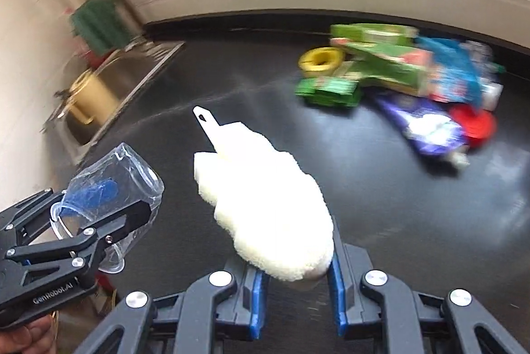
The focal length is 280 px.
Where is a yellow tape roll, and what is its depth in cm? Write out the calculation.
Location: (320, 61)
Edges: (298, 65), (343, 58)
Size in pixels = √((343 − 298)² + (65 − 58)²) = 46 px
True size ≈ 6.3 cm
Distance from the camera = focal length × true size ÷ size in pixels = 280 × 6.3 ÷ 46 = 38.3 cm
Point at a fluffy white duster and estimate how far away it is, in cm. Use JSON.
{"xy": [270, 206], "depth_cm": 8.1}
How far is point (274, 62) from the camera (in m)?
0.429
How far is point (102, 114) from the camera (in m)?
0.659
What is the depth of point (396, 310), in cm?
6.0
